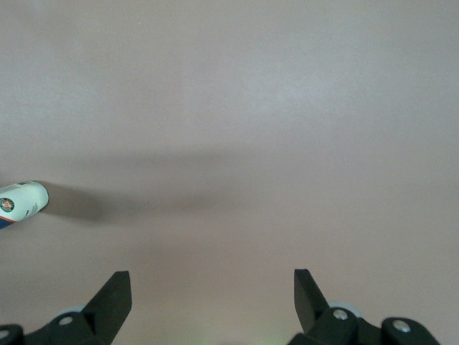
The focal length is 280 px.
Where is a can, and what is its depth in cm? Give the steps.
Pixel: (23, 199)
Edge pixels: (12, 184), (26, 217)
Size in the image = sqrt((26 - 12)**2 + (217 - 184)**2) = 36 px
Real size ~ 7.1 cm
Depth = focal length * real size / size in the image = 280 * 7.1 / 36 = 55.2 cm
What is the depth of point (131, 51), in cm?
55.4
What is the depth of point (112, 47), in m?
0.55
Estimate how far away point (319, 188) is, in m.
0.59
